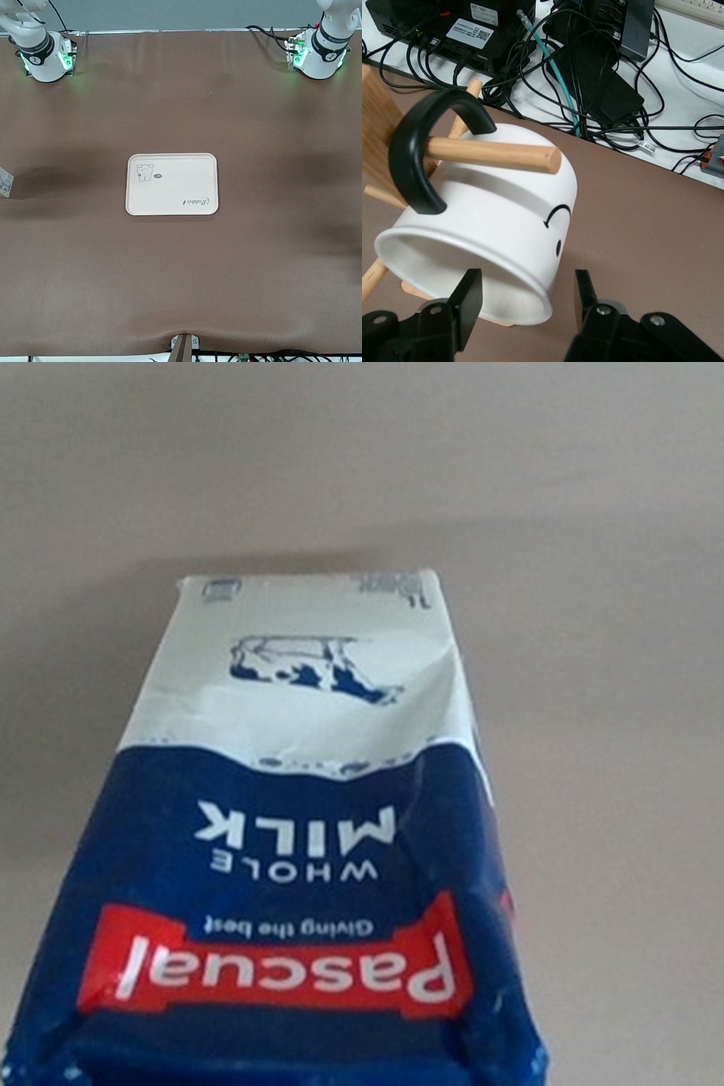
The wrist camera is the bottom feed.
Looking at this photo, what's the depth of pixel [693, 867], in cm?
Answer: 39.7 cm
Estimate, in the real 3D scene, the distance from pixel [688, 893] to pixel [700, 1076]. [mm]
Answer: 116 mm
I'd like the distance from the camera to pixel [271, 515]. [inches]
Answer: 12.8 in
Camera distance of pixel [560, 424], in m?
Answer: 0.317 m
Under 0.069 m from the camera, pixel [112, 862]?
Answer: nope
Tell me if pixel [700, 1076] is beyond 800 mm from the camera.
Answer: nope
